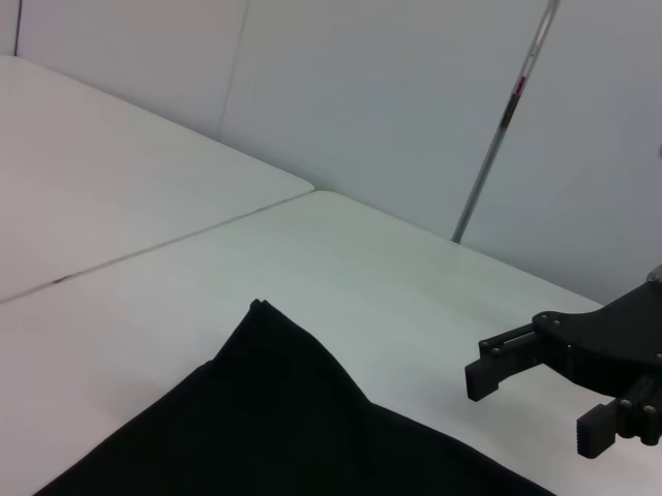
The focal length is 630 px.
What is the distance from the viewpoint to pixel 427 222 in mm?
848

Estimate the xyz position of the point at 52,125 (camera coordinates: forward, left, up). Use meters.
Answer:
(0.787, 0.336, 0.157)

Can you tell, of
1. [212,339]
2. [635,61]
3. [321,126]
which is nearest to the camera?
[212,339]

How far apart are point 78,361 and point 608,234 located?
24.38 inches

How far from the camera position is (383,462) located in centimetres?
37.5

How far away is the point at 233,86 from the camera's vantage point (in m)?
0.909

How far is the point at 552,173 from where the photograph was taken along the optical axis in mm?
760

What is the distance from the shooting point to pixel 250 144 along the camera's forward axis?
92.9 cm

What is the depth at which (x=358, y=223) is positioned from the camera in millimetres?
795

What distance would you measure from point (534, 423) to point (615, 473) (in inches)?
2.50

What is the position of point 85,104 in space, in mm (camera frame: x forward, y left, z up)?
(907, 340, 210)

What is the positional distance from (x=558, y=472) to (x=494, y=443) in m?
0.045

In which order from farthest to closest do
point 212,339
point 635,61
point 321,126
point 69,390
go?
point 321,126 → point 635,61 → point 212,339 → point 69,390

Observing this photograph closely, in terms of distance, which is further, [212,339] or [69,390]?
[212,339]

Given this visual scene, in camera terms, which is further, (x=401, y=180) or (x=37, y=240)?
(x=401, y=180)

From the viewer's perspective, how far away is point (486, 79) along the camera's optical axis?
2.475 ft

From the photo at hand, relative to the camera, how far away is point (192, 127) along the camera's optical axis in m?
0.962

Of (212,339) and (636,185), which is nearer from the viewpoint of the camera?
(212,339)

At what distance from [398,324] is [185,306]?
193 millimetres

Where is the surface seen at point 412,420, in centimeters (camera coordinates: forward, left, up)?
(44.1, -6.1, -11.8)

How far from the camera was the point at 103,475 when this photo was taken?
1.030 feet

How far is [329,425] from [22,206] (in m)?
0.355

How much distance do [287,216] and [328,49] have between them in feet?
0.804
